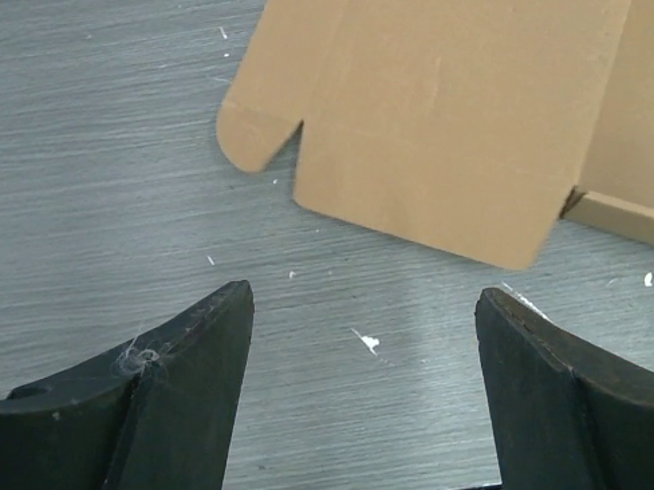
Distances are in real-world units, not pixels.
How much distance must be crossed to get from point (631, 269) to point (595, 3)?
17.1 centimetres

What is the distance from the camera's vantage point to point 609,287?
0.334 meters

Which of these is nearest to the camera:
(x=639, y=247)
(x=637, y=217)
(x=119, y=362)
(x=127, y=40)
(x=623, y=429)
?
(x=623, y=429)

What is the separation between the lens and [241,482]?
0.349m

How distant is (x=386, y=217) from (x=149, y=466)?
0.263m

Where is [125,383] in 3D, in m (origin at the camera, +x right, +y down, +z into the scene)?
(-0.030, 0.021, 0.081)

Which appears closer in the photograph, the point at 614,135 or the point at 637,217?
the point at 637,217

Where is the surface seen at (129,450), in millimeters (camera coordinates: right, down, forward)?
(-28, 30, 78)

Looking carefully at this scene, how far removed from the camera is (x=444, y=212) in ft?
1.036

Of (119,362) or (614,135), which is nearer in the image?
(119,362)

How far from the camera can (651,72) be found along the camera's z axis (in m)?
0.346

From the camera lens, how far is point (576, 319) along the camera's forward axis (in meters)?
0.334

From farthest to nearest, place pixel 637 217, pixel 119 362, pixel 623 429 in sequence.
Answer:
pixel 637 217 → pixel 119 362 → pixel 623 429

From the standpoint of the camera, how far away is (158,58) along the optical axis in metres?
0.389

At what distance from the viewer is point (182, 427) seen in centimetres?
9.9

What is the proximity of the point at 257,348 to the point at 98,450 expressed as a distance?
0.954ft

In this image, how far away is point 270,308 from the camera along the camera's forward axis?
359mm

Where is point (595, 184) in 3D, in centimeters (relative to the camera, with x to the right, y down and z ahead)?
(18.2, -4.1, 34.2)

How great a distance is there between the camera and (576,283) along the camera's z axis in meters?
0.337

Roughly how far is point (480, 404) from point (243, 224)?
0.198 meters

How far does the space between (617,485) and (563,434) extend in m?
0.017

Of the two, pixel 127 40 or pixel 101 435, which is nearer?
pixel 101 435
